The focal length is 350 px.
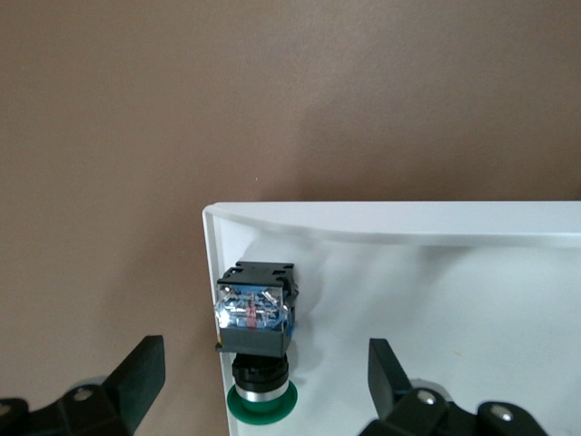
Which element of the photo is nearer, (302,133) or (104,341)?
(302,133)

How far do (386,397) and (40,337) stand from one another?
35.1 cm

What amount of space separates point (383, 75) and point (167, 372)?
30.5cm

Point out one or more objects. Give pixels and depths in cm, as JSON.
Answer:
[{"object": "button", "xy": [259, 317], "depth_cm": 19.4}, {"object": "drawer", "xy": [454, 272], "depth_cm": 19.9}]

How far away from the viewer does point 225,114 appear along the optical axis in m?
0.248

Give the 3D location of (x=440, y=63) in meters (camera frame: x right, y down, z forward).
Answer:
(0.092, -0.098, 0.218)

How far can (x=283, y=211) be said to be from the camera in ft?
0.680

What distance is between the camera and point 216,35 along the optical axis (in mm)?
234

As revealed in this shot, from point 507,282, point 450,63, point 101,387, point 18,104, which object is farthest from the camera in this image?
point 18,104

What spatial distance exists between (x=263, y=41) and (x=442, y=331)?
0.712 feet

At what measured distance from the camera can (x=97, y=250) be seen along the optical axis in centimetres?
29.6

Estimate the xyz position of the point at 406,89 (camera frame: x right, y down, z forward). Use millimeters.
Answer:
(73, -84, 225)

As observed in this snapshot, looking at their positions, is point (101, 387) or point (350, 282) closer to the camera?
point (101, 387)

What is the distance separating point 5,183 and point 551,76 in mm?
409

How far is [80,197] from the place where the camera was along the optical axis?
0.933ft

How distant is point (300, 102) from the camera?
0.779 ft

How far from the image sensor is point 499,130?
22.3 cm

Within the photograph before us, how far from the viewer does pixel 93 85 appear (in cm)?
25.7
